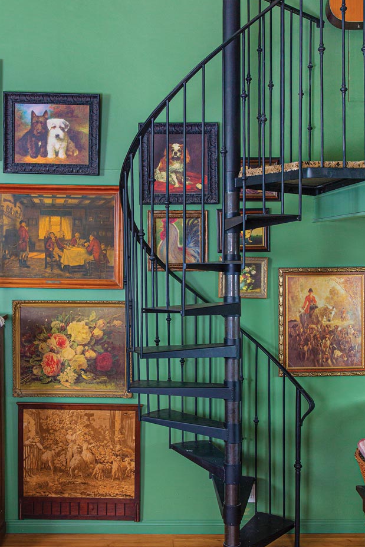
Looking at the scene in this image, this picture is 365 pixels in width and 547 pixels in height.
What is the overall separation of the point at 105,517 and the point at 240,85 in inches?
106

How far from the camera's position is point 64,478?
3292 millimetres

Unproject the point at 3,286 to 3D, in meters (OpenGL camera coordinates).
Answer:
(-1.11, -0.08, -3.25)

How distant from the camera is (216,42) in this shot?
3.23 m

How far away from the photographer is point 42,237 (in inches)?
129

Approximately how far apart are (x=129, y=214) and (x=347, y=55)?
1709 millimetres

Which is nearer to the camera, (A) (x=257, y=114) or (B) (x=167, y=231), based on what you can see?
(B) (x=167, y=231)

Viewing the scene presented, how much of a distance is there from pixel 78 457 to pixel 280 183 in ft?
6.77

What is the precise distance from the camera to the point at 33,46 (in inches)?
126

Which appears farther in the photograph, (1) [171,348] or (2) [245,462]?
(2) [245,462]

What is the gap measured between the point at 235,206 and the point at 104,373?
133cm

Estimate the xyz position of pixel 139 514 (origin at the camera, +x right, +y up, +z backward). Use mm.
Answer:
(-267, -1492, -3288)

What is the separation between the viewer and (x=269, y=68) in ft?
10.7

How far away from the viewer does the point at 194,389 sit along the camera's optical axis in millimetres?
2815

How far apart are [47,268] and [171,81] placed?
4.59ft

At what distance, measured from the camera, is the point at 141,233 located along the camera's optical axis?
114 inches

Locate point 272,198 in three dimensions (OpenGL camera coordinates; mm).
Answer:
(549, 459, -3247)

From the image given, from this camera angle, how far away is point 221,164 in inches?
130

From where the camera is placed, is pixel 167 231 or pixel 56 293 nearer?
pixel 167 231

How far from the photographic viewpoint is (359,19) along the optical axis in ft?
10.5

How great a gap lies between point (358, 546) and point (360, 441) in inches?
28.7
